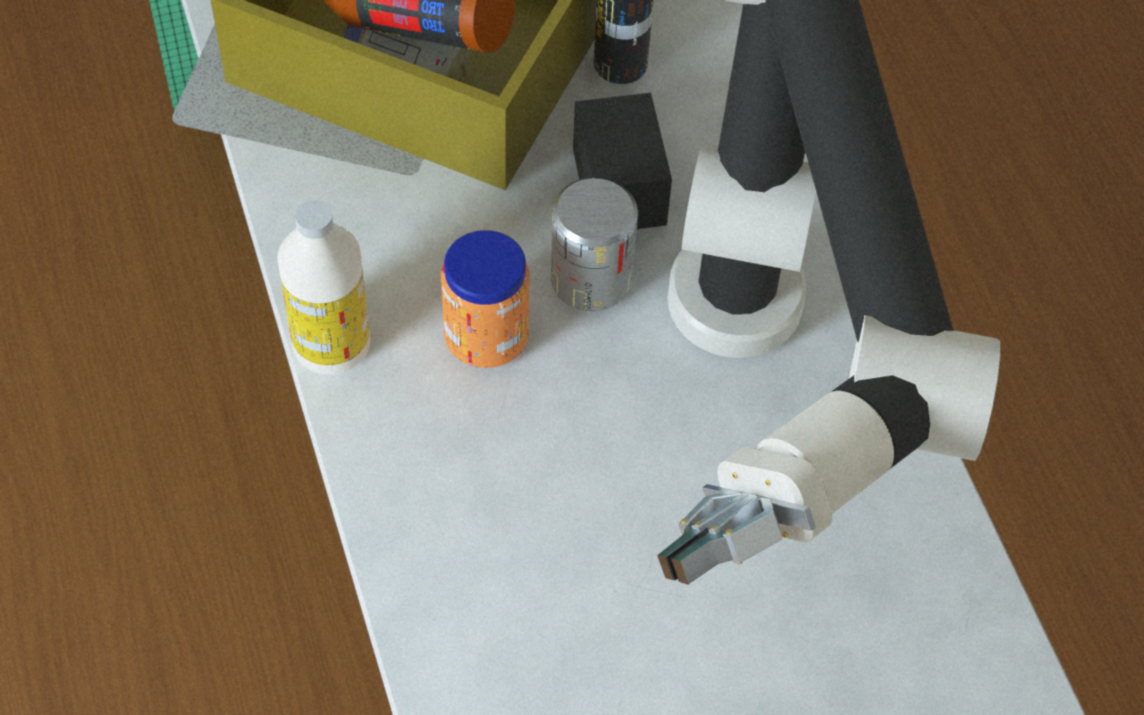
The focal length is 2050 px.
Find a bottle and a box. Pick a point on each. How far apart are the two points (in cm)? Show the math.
Bottle: at (323, 291), depth ≈ 169.7 cm
Box: at (625, 151), depth ≈ 185.5 cm
Offset across the image ≈ 28.6 cm
Depth offset = 185.5 - 169.7 = 15.8 cm
Distance = √(offset across the image² + depth offset²) = √(28.6² + 15.8²) = 32.7 cm
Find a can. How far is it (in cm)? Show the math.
Location: (593, 243)
Opposite edges: (591, 310), (596, 178)
Apparent span = √((596 - 591)² + (310 - 178)²) = 132 px
Actual span ≈ 12.4 cm
Depth = focal length × actual span / apparent span = 2050 × 12.4 / 132 = 192.6 cm
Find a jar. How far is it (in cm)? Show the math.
Location: (485, 298)
Opposite edges: (442, 298), (528, 298)
Apparent span = 528 - 442 = 86 px
Actual span ≈ 7.3 cm
Depth = focal length × actual span / apparent span = 2050 × 7.3 / 86 = 174.0 cm
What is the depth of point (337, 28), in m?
2.01
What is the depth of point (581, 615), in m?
1.69
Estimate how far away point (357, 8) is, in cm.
187.6
